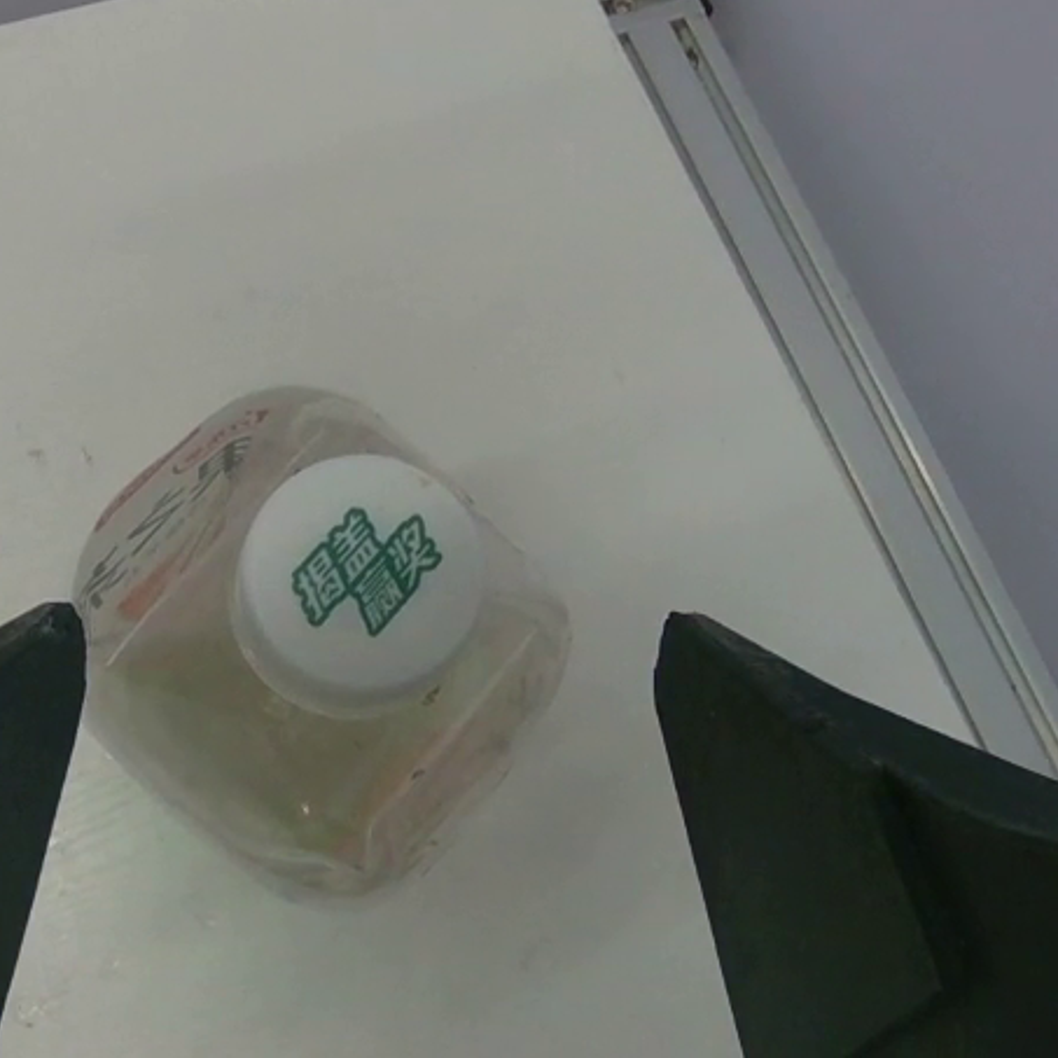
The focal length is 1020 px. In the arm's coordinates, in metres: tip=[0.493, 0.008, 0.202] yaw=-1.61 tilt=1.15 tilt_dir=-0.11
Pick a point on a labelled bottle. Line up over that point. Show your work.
Labelled bottle: at (330, 624)
Where the gripper would land: (367, 620)
Error right in the picture ≈ -0.008 m
Error up in the picture ≈ -0.005 m
Picture right, in the arm's axes = (cos(yaw), sin(yaw)) = (cos(-1.61), sin(-1.61)) = (-0.039, -0.999)
Picture up, in the arm's axes = (-sin(yaw), cos(yaw)) = (0.999, -0.039)
Move = error right * picture right + error up * picture up = -0.008 * (-0.039, -0.999) + (-0.005) * (0.999, -0.039) = (-0.005, 0.008) m
Target = tip + move = (0.493, 0.008) + (-0.005, 0.008) = (0.488, 0.016) m
Length of the move = sqrt((-0.005)^2 + 0.008^2) = 0.009 m
Lined up before moving (within 0.02 m)? 0.009 < 0.02, so yes
